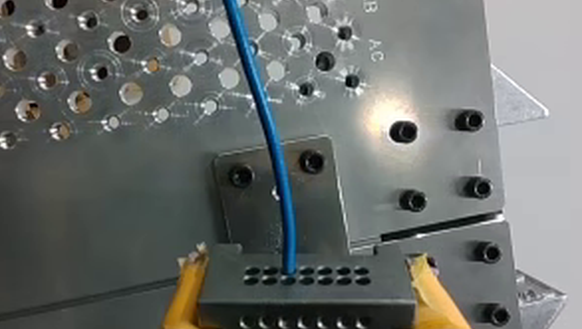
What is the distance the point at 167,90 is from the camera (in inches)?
9.61

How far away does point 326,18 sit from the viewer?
25.0 cm

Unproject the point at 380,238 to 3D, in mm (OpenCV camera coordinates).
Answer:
(39, 33, 262)

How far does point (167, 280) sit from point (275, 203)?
2.22 inches

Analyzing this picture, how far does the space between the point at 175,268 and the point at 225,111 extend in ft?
0.227

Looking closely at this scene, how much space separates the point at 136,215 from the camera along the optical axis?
9.70 inches

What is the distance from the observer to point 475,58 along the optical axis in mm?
260

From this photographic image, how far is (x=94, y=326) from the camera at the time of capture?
0.813ft

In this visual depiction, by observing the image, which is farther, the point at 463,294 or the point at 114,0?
the point at 463,294

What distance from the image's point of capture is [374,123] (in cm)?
25.7

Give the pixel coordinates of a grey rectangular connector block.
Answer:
[308, 296]

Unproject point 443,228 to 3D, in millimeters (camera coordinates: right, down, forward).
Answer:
(69, 29, 266)

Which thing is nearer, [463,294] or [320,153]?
[320,153]

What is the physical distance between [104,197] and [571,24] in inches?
8.91

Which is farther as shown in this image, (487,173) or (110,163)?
(487,173)

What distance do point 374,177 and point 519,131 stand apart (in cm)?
8.4

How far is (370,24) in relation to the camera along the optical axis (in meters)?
0.253

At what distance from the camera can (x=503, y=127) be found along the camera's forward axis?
289mm
